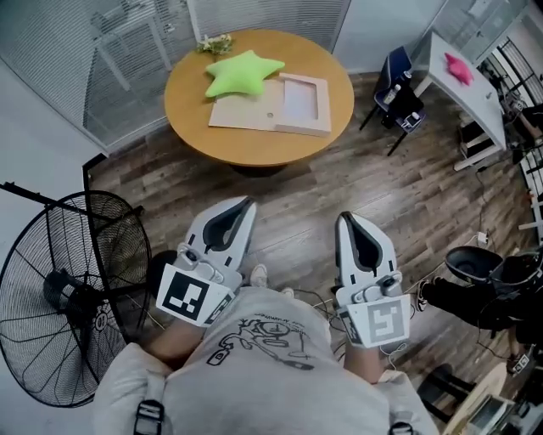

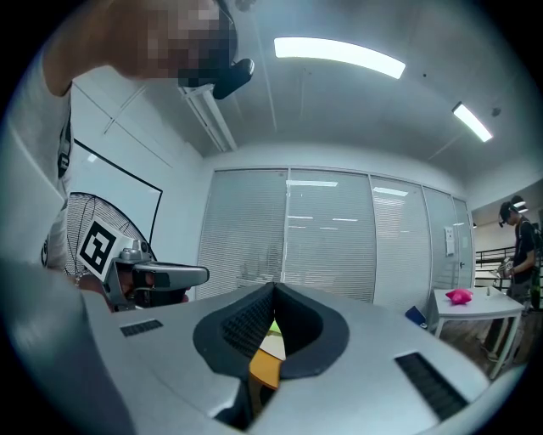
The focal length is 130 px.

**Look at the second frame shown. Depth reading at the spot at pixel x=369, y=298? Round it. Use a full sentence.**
The depth of the spot at pixel x=369, y=298 is 1.2 metres.

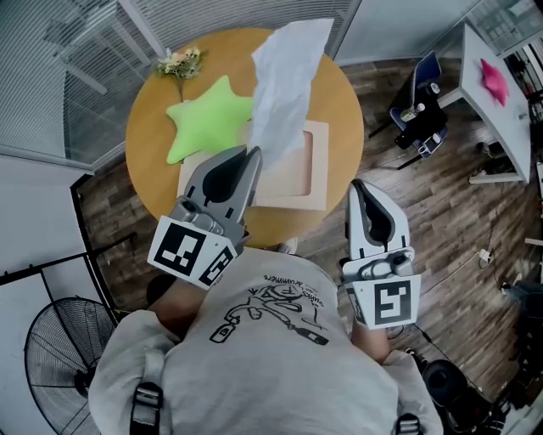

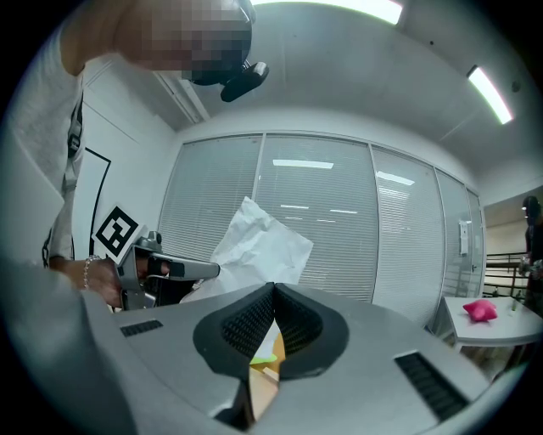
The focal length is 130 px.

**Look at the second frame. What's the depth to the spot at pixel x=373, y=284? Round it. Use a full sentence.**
The distance from the camera to the spot at pixel x=373, y=284 is 1.2 metres.

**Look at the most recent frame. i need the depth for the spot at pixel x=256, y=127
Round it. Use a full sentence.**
The spot at pixel x=256, y=127 appears at a camera distance of 1.3 metres.

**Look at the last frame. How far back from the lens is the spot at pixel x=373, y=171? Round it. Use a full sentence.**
The estimated depth of the spot at pixel x=373, y=171 from the camera is 1.1 metres.

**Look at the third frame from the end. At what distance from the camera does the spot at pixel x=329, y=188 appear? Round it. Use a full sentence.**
The depth of the spot at pixel x=329, y=188 is 1.6 metres.

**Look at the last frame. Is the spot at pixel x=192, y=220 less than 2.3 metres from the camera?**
Yes.

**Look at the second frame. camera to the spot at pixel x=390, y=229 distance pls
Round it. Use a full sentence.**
The spot at pixel x=390, y=229 has a depth from the camera of 1.4 metres.

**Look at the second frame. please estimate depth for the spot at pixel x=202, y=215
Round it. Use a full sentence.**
The spot at pixel x=202, y=215 sits 1.8 metres from the camera.

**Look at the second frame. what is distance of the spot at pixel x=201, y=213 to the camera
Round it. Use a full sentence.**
The camera sees the spot at pixel x=201, y=213 at a depth of 1.8 metres.

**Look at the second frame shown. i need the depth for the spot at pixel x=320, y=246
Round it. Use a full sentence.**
Measured from the camera, the spot at pixel x=320, y=246 is 1.5 metres away.

